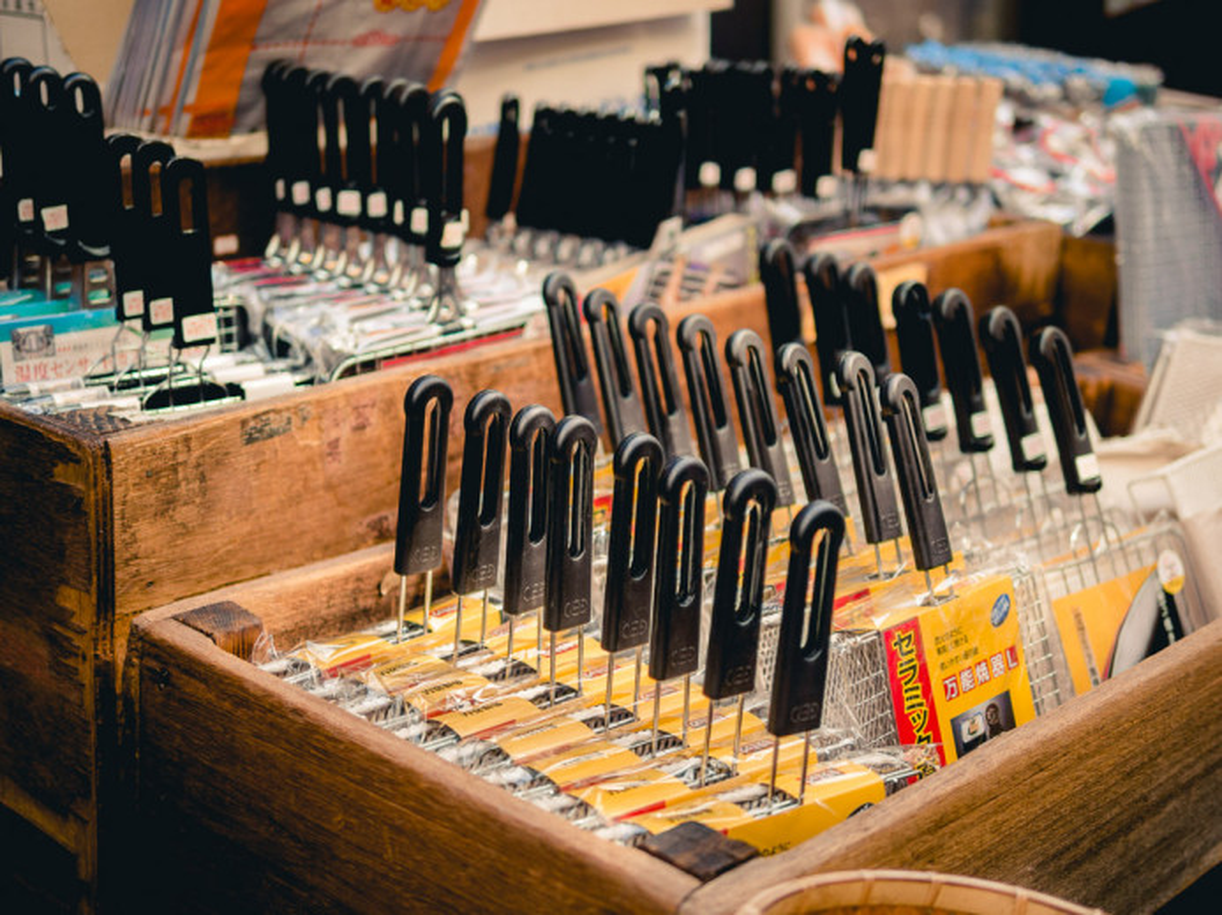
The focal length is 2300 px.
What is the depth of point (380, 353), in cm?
155.3
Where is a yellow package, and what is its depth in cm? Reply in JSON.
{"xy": [785, 822], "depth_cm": 113.3}
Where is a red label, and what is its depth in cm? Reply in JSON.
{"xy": [912, 686], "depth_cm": 126.9}
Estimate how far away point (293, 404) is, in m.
1.424
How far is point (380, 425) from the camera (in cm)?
148.4
